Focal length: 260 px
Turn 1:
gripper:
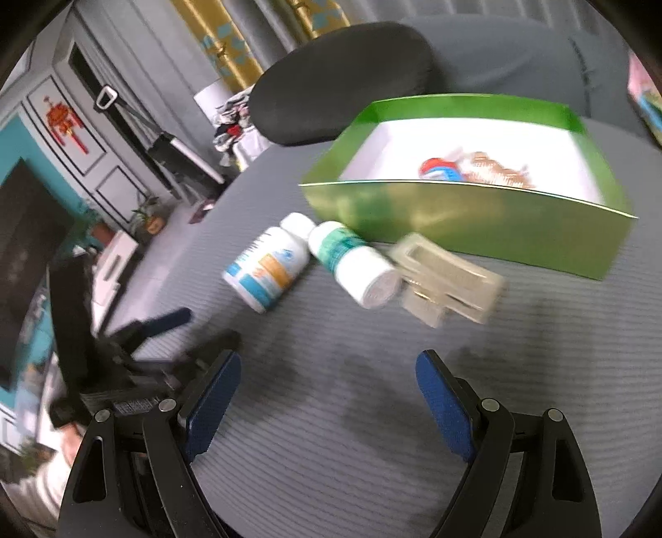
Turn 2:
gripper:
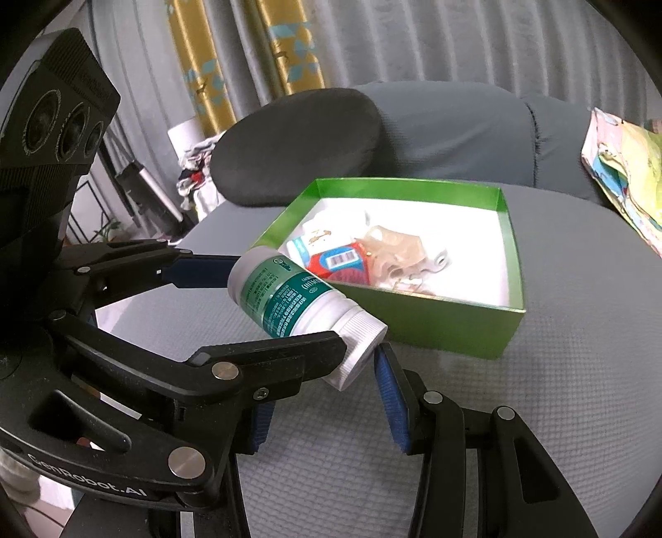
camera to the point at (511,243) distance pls I'd estimate 20 centimetres.
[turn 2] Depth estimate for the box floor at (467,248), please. That's 29 centimetres.
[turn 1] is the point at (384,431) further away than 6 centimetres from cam yes
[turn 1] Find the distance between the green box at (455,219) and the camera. Close to 16 centimetres.
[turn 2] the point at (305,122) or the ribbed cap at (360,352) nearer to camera the ribbed cap at (360,352)
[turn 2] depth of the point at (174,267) 11 centimetres.
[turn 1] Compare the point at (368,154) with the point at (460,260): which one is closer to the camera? the point at (460,260)
